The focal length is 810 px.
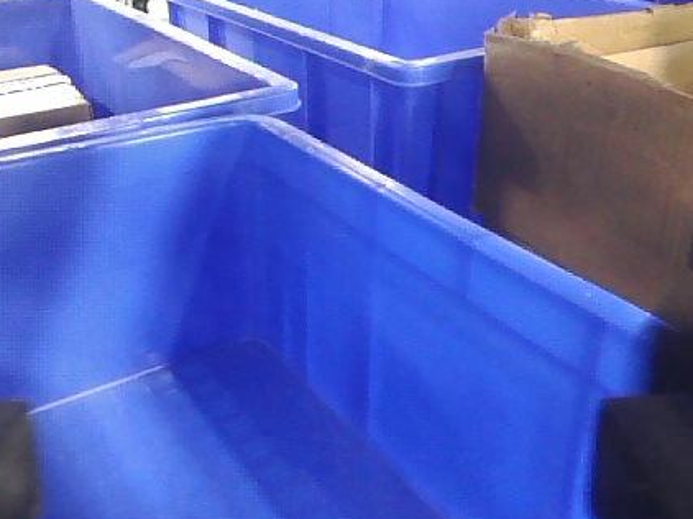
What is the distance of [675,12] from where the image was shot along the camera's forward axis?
66.7 centimetres

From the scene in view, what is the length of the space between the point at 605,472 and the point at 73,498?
39.5cm

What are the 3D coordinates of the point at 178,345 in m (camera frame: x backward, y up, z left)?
(-0.537, -0.057, 0.112)

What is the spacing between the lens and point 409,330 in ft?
1.352

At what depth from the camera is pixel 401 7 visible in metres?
1.012

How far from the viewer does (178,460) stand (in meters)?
0.463

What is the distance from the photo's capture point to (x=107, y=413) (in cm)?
49.5

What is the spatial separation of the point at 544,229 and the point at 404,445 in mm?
222

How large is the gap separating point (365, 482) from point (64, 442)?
0.176 meters

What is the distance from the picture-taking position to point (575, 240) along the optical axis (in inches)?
22.17

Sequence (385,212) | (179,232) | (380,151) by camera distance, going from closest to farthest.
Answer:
(385,212)
(179,232)
(380,151)

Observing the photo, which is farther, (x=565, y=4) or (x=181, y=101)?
(x=565, y=4)

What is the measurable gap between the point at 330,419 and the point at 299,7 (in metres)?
0.613

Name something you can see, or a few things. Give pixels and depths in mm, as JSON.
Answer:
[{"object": "blue bin", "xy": [422, 350], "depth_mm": 407}, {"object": "cardboard box", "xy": [605, 171], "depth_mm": 524}]

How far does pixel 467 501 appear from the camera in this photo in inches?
16.19

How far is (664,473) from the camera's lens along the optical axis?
91 millimetres

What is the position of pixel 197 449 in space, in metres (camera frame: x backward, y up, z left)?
(-0.471, -0.109, 0.086)

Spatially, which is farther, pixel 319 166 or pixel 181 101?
pixel 181 101
